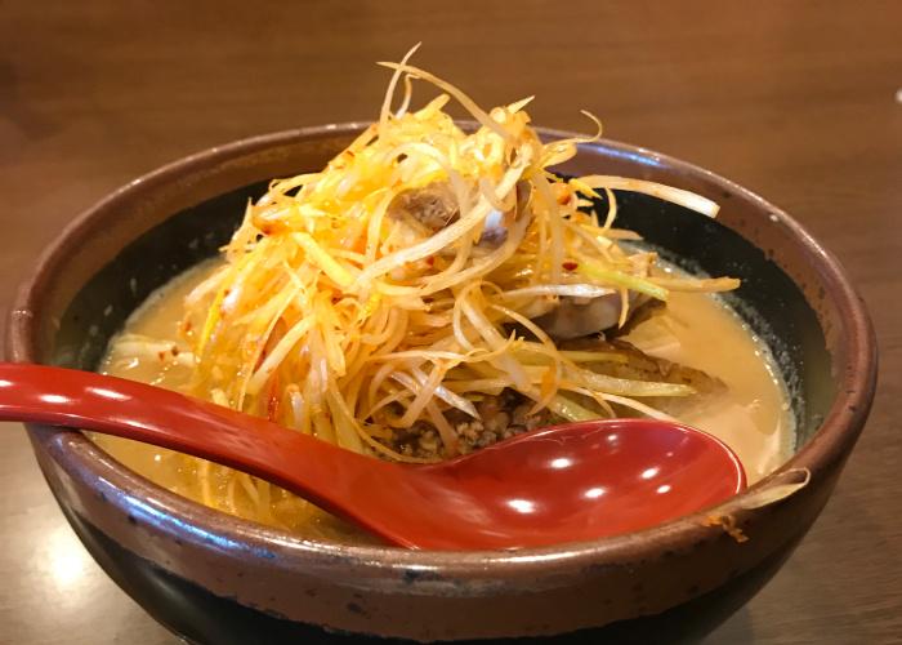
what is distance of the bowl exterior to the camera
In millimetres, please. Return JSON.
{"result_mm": 254}
